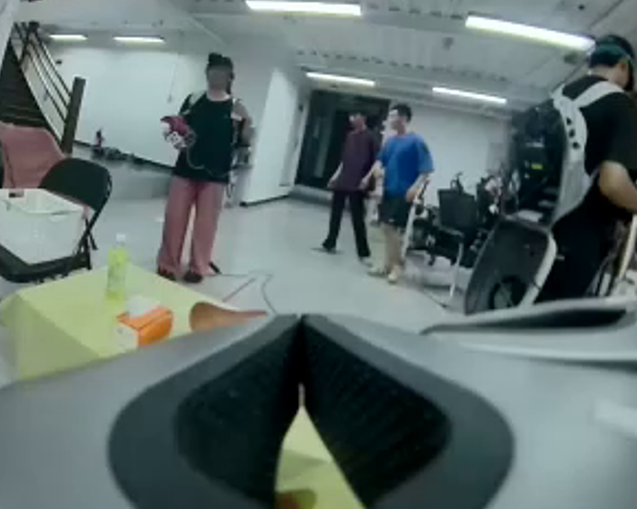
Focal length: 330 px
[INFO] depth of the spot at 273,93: 4.53 meters
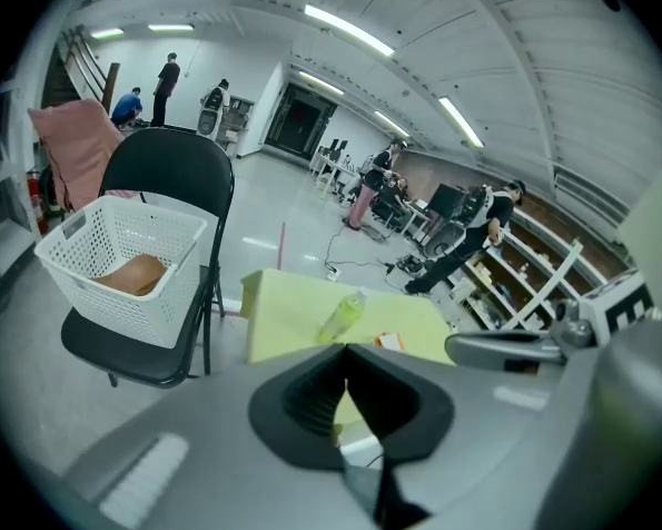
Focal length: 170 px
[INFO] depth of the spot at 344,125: 4.23 meters
